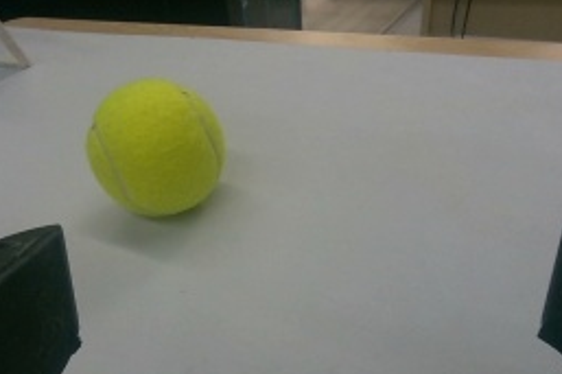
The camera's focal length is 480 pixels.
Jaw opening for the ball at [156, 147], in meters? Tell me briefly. Maybe 0.064 m.
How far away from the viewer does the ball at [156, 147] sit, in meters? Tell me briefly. Around 0.208 m.
